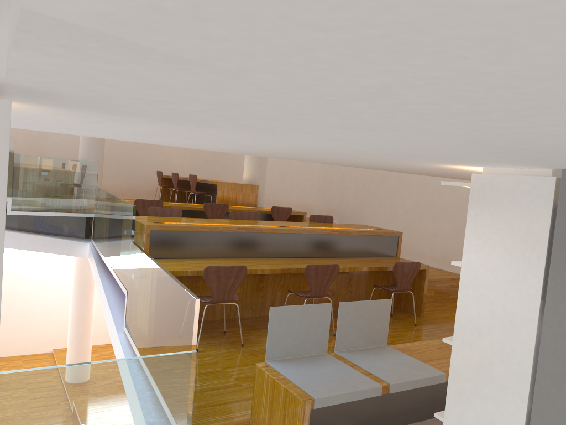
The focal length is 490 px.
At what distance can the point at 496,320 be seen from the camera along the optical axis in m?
1.86

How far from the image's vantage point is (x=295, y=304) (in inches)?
209

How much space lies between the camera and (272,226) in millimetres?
5368

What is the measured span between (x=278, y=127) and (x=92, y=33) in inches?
28.1

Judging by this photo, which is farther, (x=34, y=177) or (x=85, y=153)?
(x=85, y=153)

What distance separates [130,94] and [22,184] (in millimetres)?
6609

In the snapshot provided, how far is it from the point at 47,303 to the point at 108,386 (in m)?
9.08

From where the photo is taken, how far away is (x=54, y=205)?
6847mm

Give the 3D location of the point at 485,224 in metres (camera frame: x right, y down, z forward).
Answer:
(0.79, 0.05, 1.92)

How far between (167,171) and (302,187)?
127 inches

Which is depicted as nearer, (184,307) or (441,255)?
(184,307)

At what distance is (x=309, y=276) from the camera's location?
4.43 m

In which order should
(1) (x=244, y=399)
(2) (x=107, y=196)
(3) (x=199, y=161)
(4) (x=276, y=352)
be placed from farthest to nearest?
(3) (x=199, y=161)
(2) (x=107, y=196)
(1) (x=244, y=399)
(4) (x=276, y=352)

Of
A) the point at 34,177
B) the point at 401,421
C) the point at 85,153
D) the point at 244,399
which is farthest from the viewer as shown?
the point at 85,153

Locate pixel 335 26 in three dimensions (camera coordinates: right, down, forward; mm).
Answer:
(41, -143, 379)

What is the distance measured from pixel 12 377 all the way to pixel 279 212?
18.5ft

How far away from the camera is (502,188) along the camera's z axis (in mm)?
1861

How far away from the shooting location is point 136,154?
36.1 feet

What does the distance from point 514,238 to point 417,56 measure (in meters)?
1.57

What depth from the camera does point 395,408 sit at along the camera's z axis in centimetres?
351

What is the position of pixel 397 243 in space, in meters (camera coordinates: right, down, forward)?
(1.41, 0.39, 6.05)

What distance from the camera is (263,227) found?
16.7ft

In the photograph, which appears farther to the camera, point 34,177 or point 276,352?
point 34,177
